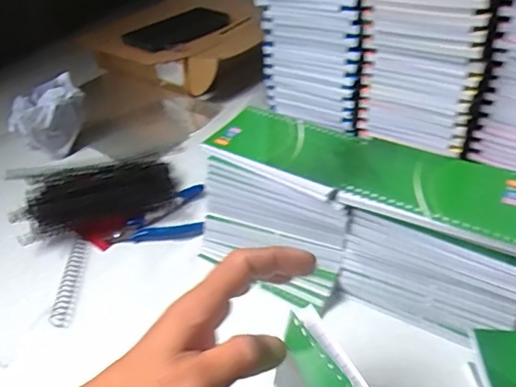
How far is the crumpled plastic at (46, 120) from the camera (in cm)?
64.4
